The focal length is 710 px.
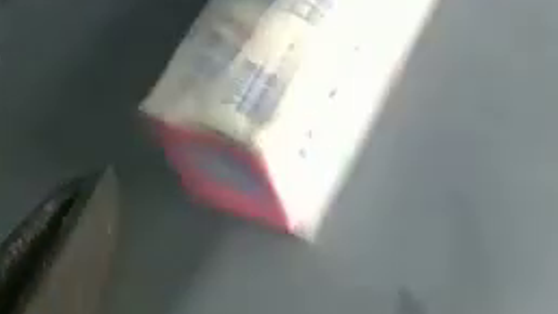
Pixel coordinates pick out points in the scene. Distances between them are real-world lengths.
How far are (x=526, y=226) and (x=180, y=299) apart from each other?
12.2 centimetres

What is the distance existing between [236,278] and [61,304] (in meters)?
0.141

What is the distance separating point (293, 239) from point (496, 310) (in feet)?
0.240

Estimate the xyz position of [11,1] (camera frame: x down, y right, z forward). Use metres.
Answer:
(-0.061, -0.106, 0.299)

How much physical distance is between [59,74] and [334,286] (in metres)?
0.139

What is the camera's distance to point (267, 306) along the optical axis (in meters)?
0.234

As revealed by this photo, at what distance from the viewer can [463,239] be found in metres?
0.239

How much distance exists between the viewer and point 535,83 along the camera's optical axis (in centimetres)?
27.0

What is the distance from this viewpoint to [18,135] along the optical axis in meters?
0.274

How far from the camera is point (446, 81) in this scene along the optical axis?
0.273m

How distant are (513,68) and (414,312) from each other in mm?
108

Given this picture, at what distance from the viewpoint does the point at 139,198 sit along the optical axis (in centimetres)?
26.0

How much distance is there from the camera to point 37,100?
0.282m

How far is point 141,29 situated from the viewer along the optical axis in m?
0.301

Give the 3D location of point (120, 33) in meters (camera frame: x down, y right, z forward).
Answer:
(-0.049, -0.064, 0.300)

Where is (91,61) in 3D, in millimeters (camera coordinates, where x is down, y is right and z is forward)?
(-37, -73, 292)

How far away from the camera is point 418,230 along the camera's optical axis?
0.795 feet

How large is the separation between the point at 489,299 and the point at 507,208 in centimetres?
3.5
